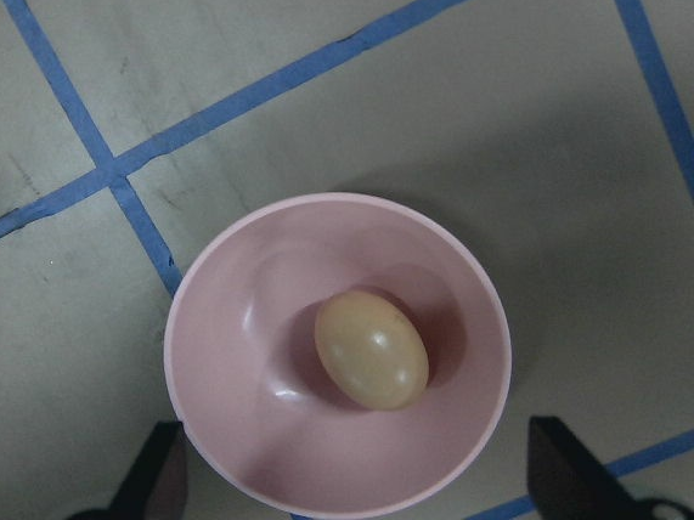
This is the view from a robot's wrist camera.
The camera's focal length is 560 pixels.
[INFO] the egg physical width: 4 cm
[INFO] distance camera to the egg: 24 cm
